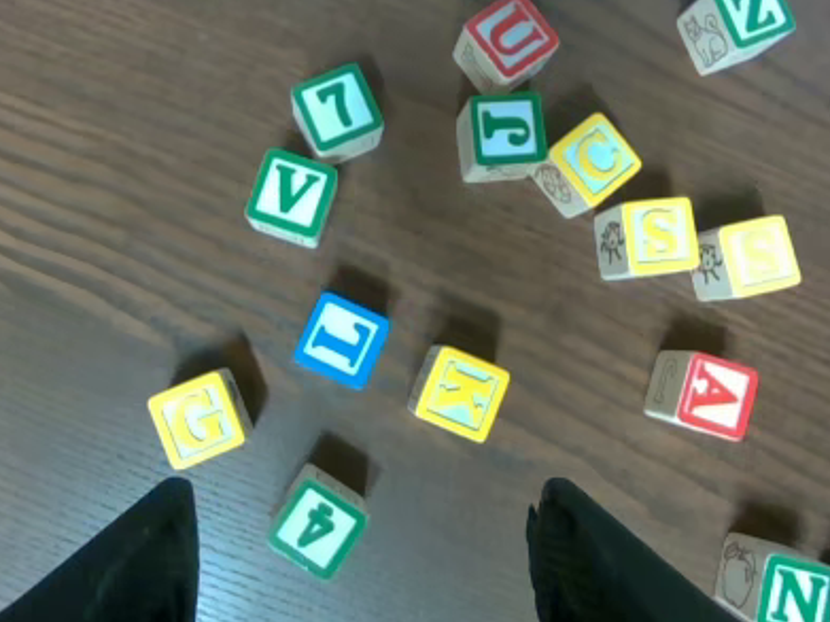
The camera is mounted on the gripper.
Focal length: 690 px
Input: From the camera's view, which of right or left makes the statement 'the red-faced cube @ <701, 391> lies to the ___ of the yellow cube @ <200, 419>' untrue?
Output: left
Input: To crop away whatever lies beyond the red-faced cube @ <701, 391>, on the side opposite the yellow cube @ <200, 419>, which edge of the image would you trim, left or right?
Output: right
